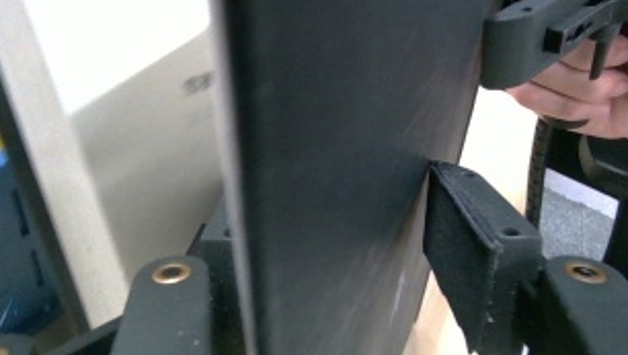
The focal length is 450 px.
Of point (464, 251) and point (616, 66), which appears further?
point (616, 66)

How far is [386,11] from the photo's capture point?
66 mm

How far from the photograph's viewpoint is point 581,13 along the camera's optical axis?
13.8 cm

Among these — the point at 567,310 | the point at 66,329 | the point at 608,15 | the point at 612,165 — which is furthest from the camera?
the point at 612,165

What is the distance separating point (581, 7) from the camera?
14.0 centimetres

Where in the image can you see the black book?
(347, 79)

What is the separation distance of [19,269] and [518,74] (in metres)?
0.199

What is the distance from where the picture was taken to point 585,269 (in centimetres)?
6.7

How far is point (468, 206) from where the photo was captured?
0.080m

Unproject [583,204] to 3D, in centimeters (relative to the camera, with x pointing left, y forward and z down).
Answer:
(-104.5, 172.5, 10.3)

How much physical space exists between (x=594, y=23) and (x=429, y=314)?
0.592 ft

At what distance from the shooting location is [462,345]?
254 millimetres

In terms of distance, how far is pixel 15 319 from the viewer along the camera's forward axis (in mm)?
192

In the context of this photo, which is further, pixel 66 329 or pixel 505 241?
pixel 66 329

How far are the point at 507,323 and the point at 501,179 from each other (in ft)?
1.103

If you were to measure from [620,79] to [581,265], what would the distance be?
185 mm

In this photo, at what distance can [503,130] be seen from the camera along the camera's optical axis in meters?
0.448

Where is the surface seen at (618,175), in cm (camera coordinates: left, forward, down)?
(-24.4, 35.7, -0.2)
